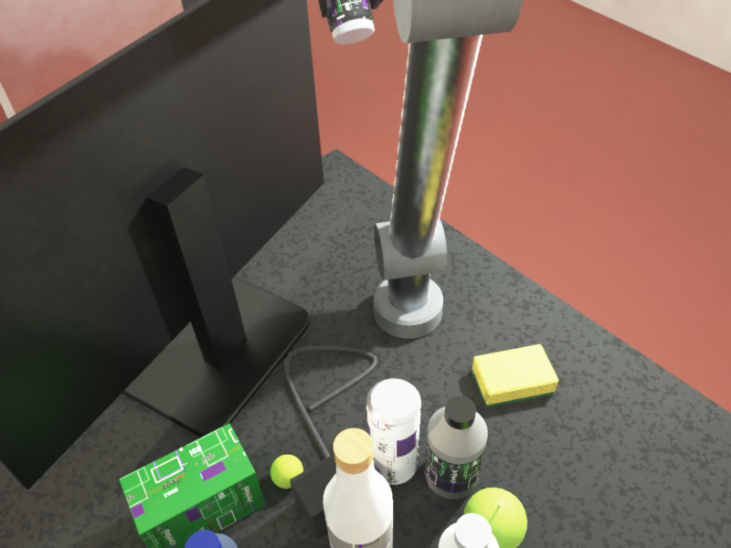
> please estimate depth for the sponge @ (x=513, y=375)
78.6 cm.
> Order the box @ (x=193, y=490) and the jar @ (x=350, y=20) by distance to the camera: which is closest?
The box.
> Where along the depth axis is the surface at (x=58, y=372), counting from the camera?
62.1 cm.
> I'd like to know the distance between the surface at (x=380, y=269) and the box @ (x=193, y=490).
33.0 cm.
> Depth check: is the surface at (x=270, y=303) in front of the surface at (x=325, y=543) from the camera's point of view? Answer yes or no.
No.
